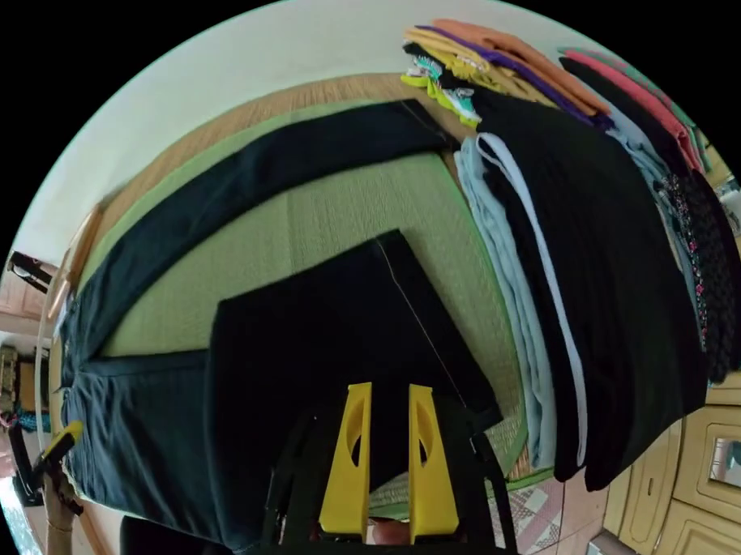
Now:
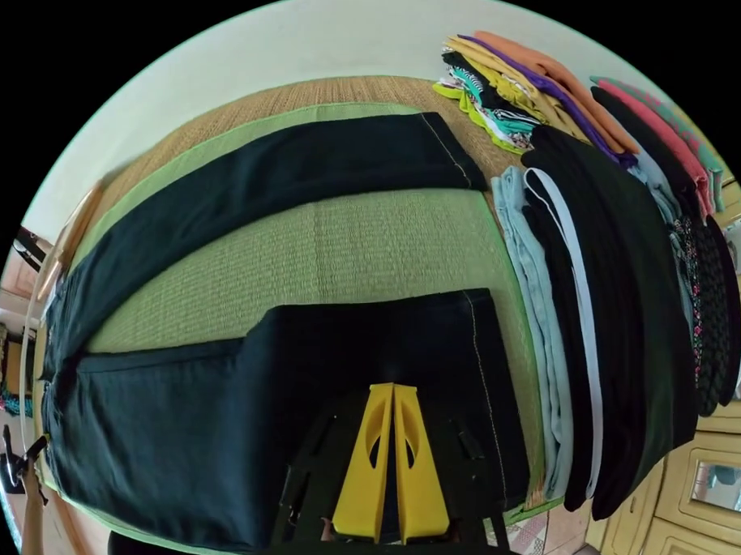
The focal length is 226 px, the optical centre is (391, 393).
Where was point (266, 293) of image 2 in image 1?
[248, 282]
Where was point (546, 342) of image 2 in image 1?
[518, 300]
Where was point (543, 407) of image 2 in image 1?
[522, 368]
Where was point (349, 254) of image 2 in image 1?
[318, 239]
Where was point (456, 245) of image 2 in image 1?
[419, 218]
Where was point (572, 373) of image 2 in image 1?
[545, 327]
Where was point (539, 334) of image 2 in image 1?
[510, 293]
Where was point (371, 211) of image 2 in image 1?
[338, 199]
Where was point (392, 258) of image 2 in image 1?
[357, 238]
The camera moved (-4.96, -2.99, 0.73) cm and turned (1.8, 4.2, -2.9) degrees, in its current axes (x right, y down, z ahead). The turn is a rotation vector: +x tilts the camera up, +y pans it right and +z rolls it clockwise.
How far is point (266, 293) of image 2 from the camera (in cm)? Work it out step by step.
In image 1: (248, 282)
Lens distortion: too large to triangulate
Estimated depth: about 21.2 cm
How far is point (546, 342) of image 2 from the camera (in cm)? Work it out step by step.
In image 1: (518, 300)
Lens distortion: too large to triangulate
Estimated depth: about 21.8 cm
